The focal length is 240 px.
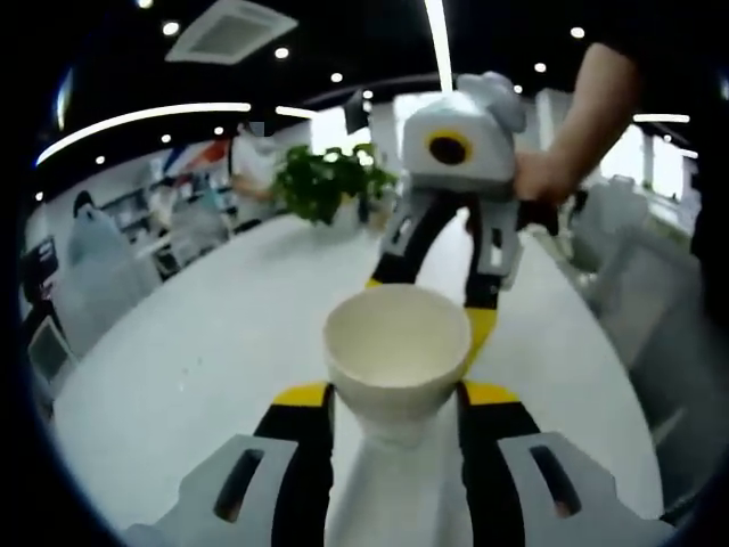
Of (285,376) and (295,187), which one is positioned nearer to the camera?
(285,376)

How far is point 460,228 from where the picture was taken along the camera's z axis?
2.240 ft

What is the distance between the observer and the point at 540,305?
319mm

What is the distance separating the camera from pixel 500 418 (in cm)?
7.0

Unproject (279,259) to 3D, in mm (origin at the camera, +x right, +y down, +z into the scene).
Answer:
(-299, -57, 616)

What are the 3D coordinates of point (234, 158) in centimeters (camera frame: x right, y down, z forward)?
(-88.9, -69.5, 105.5)

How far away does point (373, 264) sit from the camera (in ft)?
1.677

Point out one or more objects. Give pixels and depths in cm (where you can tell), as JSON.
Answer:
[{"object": "white paper cup", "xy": [396, 348]}, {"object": "potted plant", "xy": [325, 184], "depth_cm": 58.7}, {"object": "white table", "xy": [205, 341], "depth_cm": 31.9}]

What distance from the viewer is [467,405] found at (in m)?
0.084

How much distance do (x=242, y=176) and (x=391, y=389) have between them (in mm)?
1449

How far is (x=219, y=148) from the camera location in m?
3.734

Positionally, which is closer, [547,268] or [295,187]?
[547,268]

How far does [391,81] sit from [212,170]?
13.280 feet

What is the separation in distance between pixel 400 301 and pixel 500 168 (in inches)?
3.94

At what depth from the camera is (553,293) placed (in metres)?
0.342

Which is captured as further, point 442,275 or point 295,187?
point 295,187

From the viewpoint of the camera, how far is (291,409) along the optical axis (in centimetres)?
7.8

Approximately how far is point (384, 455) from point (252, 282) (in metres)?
0.490
